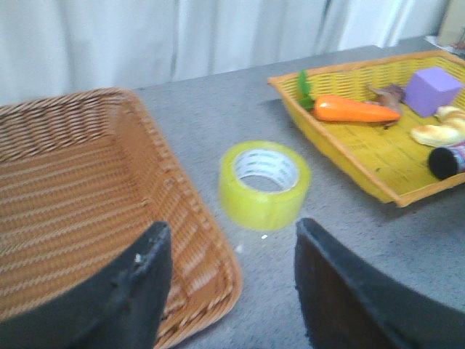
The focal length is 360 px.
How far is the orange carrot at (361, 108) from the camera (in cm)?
57.8
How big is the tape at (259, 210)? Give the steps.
Actual span: about 11.6 cm
Edge pixels: (258, 229), (269, 141)
Apparent span = sqrt((269 - 258)^2 + (229 - 141)^2) = 89 px
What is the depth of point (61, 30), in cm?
51.3
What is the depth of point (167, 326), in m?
0.262
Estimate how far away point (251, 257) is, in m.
0.394
